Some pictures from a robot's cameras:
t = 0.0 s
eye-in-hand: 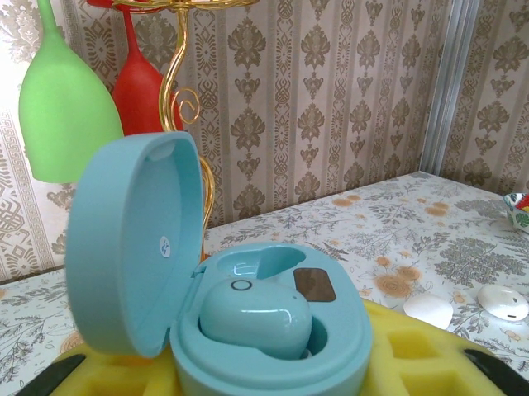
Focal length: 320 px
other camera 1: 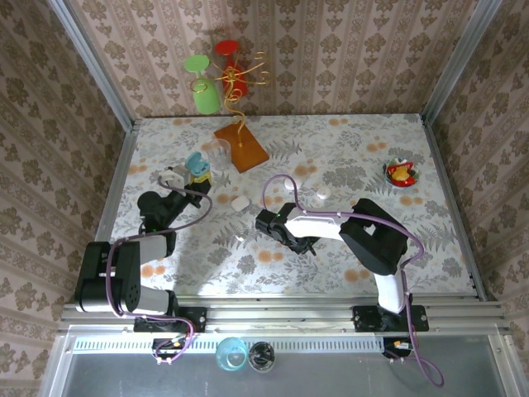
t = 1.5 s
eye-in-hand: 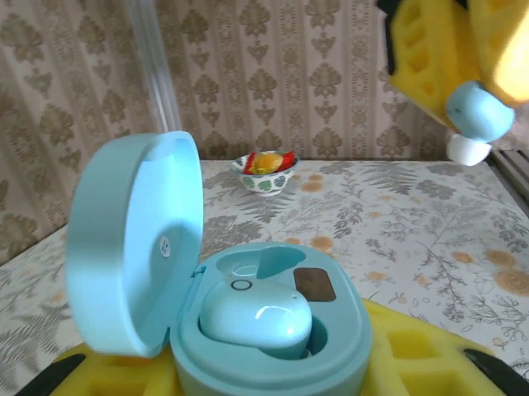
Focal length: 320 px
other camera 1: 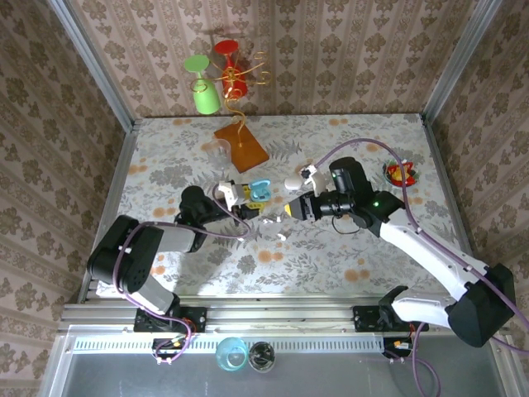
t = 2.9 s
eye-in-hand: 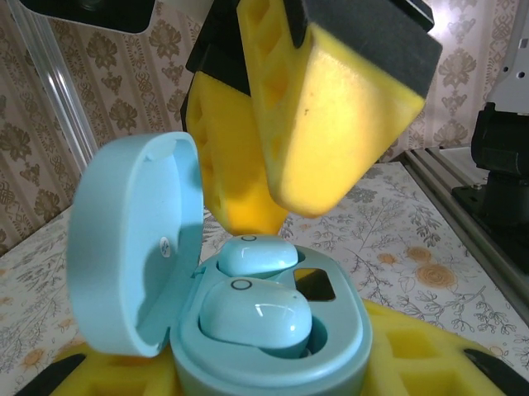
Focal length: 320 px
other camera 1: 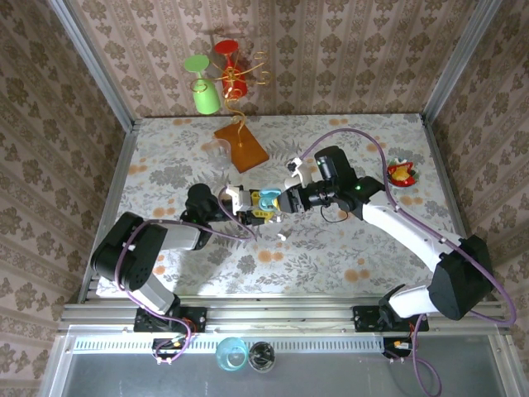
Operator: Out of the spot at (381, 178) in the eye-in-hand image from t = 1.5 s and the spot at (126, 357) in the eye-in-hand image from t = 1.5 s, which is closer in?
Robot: The spot at (126, 357) in the eye-in-hand image from t = 1.5 s.
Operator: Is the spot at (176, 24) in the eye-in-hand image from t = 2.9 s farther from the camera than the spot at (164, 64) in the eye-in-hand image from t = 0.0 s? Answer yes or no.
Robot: Yes.
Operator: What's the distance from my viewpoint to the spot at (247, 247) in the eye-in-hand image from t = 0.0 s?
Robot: 95 millimeters.
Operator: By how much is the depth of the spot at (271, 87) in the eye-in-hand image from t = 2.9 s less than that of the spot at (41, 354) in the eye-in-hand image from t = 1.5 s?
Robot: 232 millimeters.
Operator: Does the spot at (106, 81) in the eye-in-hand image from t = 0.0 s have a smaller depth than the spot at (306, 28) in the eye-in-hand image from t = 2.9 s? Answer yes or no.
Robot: No.
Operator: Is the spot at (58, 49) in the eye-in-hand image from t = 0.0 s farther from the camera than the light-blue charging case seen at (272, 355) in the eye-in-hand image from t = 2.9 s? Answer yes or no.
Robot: Yes.
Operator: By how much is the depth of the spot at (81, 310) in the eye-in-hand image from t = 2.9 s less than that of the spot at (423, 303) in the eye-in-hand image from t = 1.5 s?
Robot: 270 millimeters.
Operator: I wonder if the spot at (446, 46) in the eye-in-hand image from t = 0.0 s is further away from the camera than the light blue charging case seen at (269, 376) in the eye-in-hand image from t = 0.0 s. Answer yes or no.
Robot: Yes.
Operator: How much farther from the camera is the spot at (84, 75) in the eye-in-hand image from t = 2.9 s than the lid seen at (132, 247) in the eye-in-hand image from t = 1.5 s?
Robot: 632 millimeters.
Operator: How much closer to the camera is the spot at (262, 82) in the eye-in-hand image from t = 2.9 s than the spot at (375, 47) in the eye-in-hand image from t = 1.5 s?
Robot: 539 millimeters.
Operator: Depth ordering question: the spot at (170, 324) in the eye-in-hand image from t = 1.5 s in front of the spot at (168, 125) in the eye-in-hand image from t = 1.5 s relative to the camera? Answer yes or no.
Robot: Yes.
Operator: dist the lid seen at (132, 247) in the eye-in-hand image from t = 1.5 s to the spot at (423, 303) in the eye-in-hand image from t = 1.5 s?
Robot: 324 millimeters.
